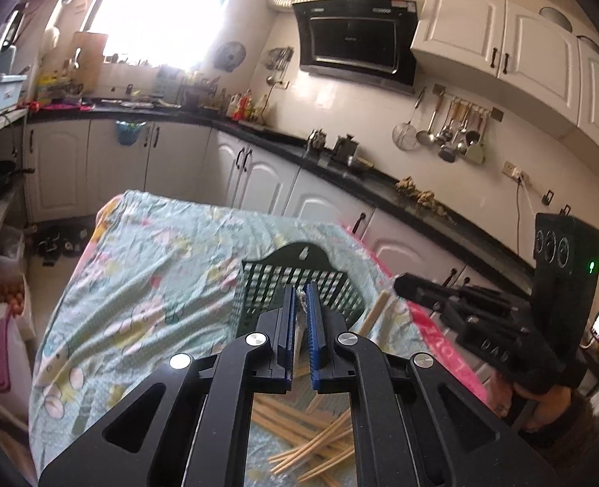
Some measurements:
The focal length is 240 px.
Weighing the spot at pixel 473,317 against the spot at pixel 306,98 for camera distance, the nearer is the spot at pixel 473,317.
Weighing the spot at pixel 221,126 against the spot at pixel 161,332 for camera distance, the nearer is the spot at pixel 161,332.
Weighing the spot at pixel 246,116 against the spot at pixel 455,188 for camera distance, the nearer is the spot at pixel 455,188.
